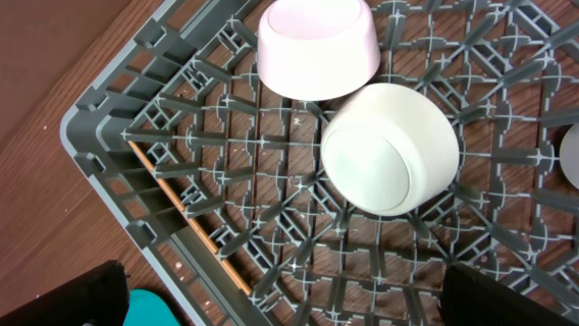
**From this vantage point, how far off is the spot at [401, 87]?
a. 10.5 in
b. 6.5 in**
a

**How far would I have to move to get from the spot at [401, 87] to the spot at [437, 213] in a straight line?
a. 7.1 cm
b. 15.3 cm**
b

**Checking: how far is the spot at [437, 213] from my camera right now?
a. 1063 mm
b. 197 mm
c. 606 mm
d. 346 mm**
d

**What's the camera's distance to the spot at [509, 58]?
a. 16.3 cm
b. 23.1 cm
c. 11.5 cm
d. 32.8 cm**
d

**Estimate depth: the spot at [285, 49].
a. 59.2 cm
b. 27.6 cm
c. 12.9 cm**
b

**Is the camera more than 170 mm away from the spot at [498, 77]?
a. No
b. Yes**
b

